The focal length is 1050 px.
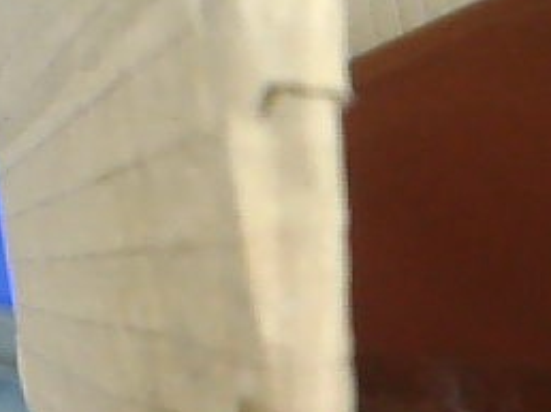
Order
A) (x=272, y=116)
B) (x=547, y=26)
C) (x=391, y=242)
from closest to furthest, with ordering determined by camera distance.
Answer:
1. (x=272, y=116)
2. (x=547, y=26)
3. (x=391, y=242)

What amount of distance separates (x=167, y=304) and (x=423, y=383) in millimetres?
132

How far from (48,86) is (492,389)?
0.106 metres

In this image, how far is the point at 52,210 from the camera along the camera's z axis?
15.9 cm

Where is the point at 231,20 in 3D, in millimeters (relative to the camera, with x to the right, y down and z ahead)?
(-3, -14, 78)

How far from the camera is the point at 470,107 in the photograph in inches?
7.88

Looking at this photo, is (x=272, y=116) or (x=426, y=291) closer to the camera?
(x=272, y=116)

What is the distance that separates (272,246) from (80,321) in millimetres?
75

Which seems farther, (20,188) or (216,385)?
(20,188)

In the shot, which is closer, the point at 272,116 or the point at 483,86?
the point at 272,116

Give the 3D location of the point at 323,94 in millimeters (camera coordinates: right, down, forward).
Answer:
(3, -8, 78)

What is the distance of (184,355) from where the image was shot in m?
0.095

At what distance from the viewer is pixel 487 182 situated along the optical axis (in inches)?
7.70

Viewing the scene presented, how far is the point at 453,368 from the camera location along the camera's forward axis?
0.699 ft

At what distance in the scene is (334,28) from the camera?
0.254ft

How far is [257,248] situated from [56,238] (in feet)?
0.284

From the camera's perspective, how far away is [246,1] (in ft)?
0.252

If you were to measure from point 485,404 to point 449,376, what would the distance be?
1.2 cm

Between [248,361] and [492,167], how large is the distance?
12.1cm

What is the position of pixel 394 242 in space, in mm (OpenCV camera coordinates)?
(26, 8, 234)

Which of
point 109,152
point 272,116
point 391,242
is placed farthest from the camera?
point 391,242

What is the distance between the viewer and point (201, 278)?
0.296 feet

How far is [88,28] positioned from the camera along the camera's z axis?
115 mm
